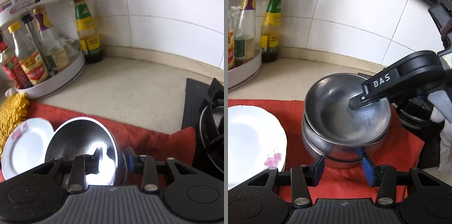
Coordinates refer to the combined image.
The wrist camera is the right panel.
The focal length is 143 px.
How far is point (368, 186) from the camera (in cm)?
19.5
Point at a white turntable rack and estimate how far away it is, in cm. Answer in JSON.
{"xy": [231, 73], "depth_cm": 23.3}
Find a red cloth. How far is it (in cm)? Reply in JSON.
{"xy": [398, 150], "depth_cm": 25.1}
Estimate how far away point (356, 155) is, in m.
0.157
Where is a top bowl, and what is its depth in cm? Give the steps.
Pixel: (345, 110)
Endpoints: (304, 109), (390, 109)
Span in the image = 390 - 304 = 86 px
Actual span: about 9.9 cm
Depth = focal length * actual span / span in the image = 143 * 9.9 / 86 = 16.5 cm
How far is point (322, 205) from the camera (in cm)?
5.8
